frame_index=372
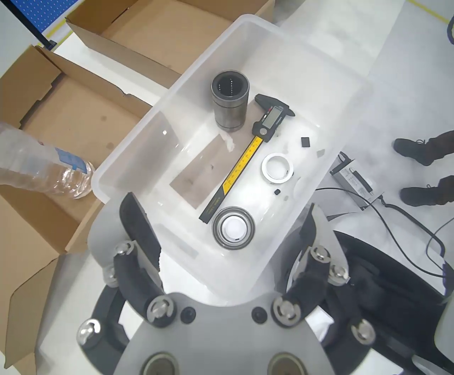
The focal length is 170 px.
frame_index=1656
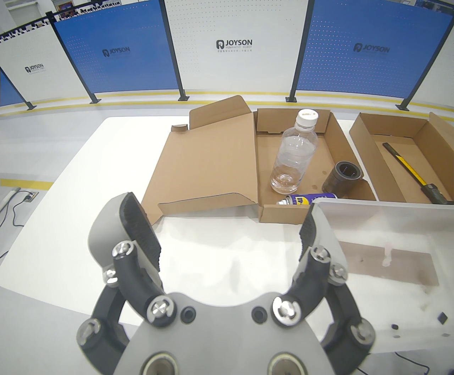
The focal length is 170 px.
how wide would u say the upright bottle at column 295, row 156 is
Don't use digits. Sixty-one millimetres
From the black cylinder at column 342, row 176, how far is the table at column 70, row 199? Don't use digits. Six hundred forty-five millimetres
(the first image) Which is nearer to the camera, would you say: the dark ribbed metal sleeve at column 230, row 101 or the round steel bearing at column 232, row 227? The dark ribbed metal sleeve
